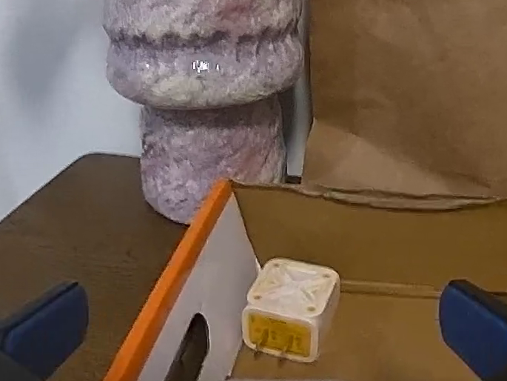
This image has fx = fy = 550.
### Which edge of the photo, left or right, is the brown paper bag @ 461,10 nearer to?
Right

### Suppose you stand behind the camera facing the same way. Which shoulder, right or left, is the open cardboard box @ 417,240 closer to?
Right

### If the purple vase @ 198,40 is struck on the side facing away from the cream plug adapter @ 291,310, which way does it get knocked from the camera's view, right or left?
Right

